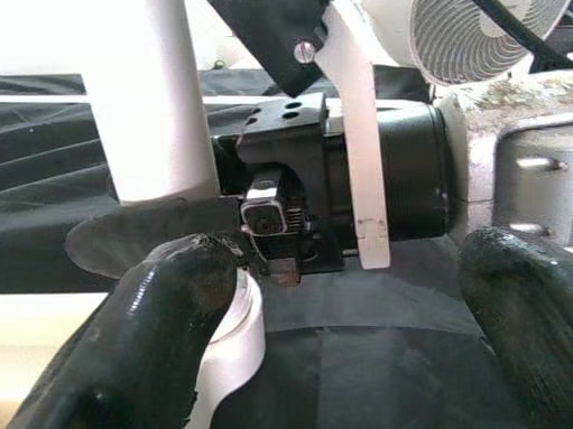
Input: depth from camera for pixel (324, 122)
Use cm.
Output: 14 cm
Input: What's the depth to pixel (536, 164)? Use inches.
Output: 4 in
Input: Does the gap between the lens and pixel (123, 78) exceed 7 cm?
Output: yes
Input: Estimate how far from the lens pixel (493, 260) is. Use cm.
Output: 8 cm
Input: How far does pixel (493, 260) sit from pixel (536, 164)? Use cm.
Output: 4 cm
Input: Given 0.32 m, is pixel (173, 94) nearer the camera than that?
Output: yes
